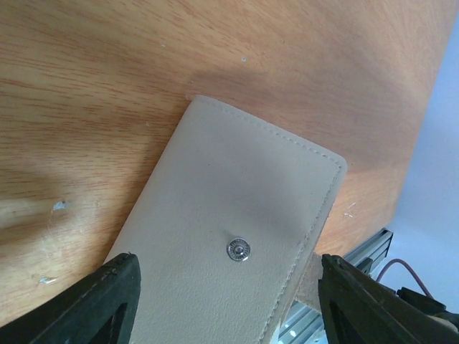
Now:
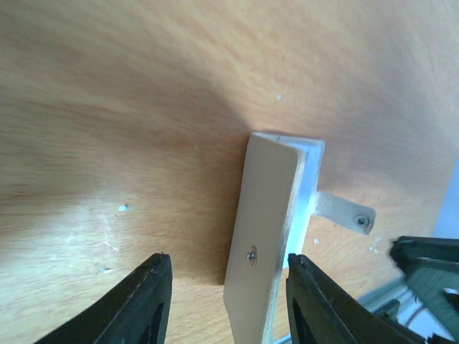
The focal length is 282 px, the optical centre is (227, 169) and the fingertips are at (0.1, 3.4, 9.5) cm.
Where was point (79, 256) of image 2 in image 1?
[9, 270]
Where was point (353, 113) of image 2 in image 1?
[327, 76]
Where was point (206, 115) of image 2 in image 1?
[155, 84]
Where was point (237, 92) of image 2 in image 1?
[192, 54]
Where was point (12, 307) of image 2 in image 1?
out of view
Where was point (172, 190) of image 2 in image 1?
[123, 178]
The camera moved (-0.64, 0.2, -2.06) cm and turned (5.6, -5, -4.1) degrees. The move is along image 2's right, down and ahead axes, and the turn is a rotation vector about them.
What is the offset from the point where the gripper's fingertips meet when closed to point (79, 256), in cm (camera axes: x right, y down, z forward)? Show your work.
Same point in image 1: (9, 270)
Lens distortion: small
Without the rotation = (9, 270) rotated by (-5.6, 5, 4.1) degrees = (32, 280)
Parallax in x = 32 − 79 = -47 px
Pixels from centre = 32 − 227 = -195 px
Depth = (focal length × move right − pixels from centre × move ahead) ÷ parallax = (282 × (-0.64) − (-195) × (-2.06)) ÷ (-47) = (-180.48 − 401.7) ÷ (-47) = -582.18 ÷ (-47) = 12.4 cm
Right of the camera = (x − centre x) × depth ÷ focal length = (79 − 227) × 12.4 ÷ 282 = -6.5 cm
Down from the camera = (y − centre y) × depth ÷ focal length = (256 − 169) × 12.4 ÷ 282 = 3.8 cm
From the fingertips = (right, down, depth) − fingertips = (-6.5, 3.8, 12.4) − (0.1, 3.4, 9.5) = (-6.6, 0.4, 2.9) cm
Between the fingers? no
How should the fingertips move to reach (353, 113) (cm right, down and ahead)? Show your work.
Same point in image 1: (327, 76)
Lens distortion: small
Without the rotation = (327, 76) rotated by (-5.6, 5, 4.1) degrees = (358, 111)
Parallax in x = 358 − 353 = 5 px, too small to triangulate
Estimated depth ≈ 24.7 cm
Right of the camera ≈ 11.2 cm
Down from the camera ≈ -5.0 cm
From the fingertips = (right, down, depth) − fingertips = (11.2, -5.0, 24.7) − (0.1, 3.4, 9.5) = (11.1, -8.4, 15.2) cm
Between the fingers? no
